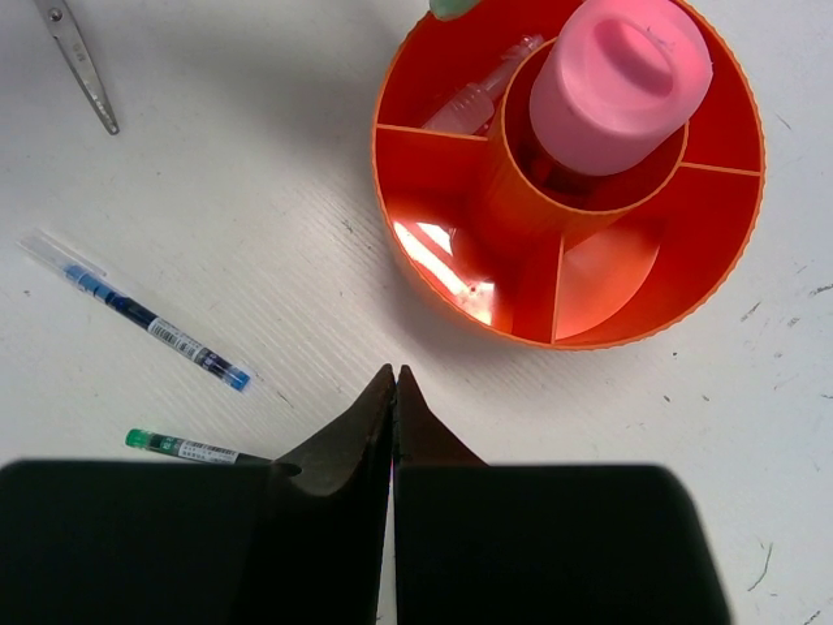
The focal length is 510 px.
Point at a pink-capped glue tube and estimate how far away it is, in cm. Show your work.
Pixel: (622, 78)
Endpoints: (562, 29), (669, 136)
Span in the image = √((669 − 562)² + (136 − 29)²) = 151 px
True span ≈ 3.9 cm
Distance = focal length × true span ÷ span in the image = 510 × 3.9 ÷ 151 = 13.2 cm
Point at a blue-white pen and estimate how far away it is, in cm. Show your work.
Pixel: (76, 270)
Endpoints: (27, 237), (243, 387)
Span in the image = √((243 − 27)² + (387 − 237)²) = 263 px
True span ≈ 14.5 cm
Distance = focal length × true span ÷ span in the image = 510 × 14.5 ÷ 263 = 28.1 cm
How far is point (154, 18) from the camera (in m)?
0.28
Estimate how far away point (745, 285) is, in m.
0.28
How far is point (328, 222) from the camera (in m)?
0.28
